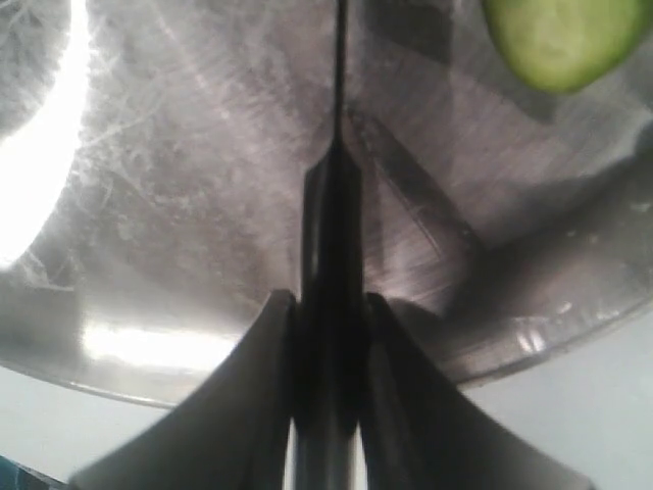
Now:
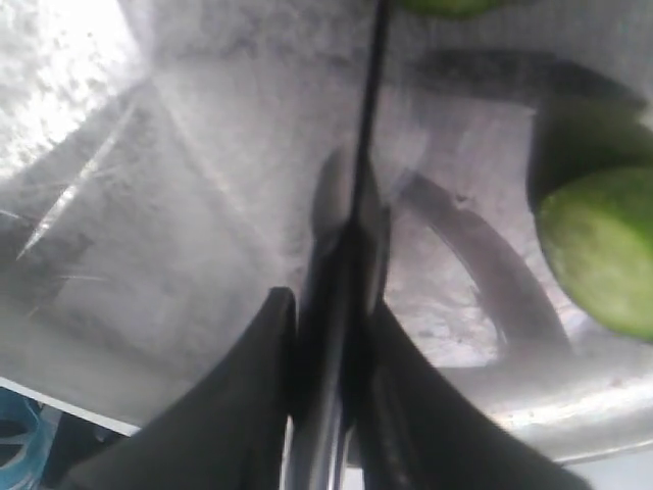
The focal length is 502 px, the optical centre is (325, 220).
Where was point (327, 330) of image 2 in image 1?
on the gripper
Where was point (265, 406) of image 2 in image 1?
on the gripper
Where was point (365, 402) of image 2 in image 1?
on the gripper
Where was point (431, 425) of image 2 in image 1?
on the gripper
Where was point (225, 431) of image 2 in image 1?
on the gripper
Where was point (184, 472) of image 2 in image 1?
on the gripper
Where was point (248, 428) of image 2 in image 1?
on the gripper
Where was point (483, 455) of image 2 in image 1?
on the gripper
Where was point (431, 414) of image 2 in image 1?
on the gripper
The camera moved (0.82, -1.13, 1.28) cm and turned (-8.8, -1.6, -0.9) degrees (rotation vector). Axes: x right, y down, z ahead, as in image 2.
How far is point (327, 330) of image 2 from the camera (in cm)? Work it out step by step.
In image 1: it moves with the camera, so can't triangulate
Estimated depth ≈ 10.2 cm
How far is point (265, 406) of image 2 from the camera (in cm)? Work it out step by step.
In image 1: it moves with the camera, so can't triangulate
Estimated depth ≈ 7.5 cm
